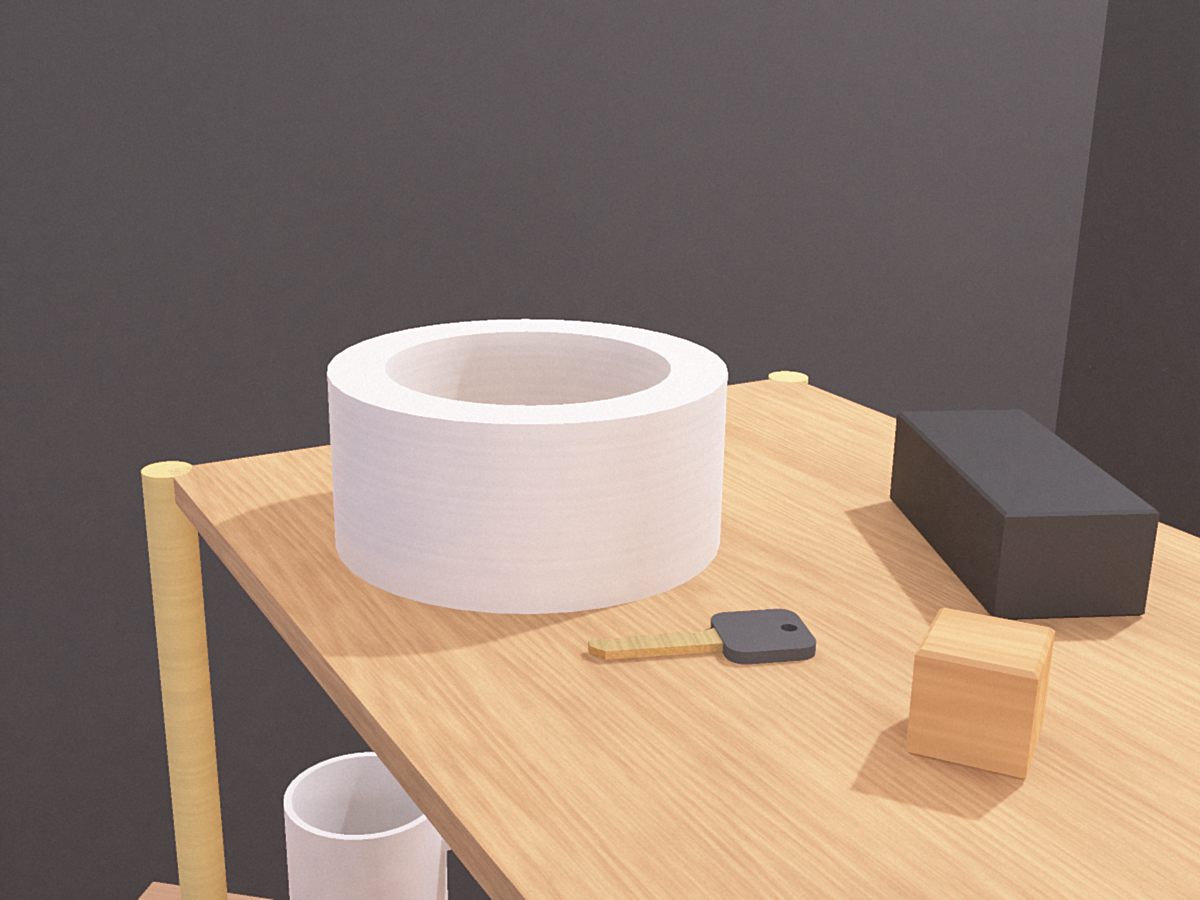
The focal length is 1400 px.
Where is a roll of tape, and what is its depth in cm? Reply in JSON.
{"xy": [527, 469], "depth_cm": 32.7}
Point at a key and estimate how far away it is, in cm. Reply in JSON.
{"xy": [725, 637], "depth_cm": 32.1}
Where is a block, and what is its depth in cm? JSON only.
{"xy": [980, 692], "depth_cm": 26.8}
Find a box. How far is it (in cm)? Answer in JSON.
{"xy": [1023, 515], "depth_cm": 33.0}
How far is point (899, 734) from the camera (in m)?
0.287
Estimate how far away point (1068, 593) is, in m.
0.338
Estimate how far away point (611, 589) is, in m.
0.342
